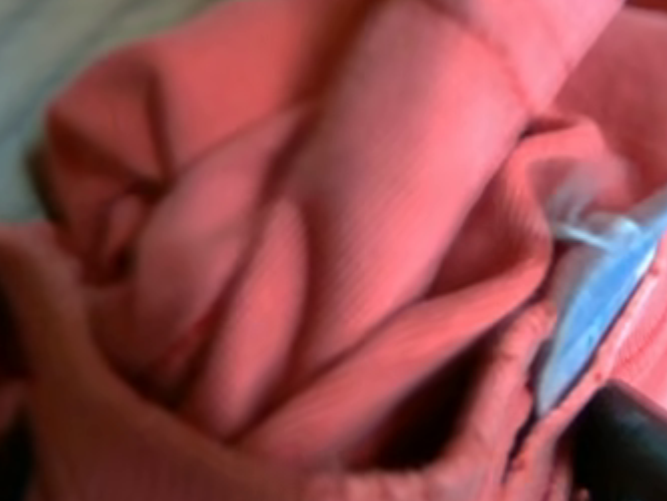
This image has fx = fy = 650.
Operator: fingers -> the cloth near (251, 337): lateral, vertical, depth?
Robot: Left by 1.2 centimetres, up by 2.4 centimetres, back by 1.4 centimetres.
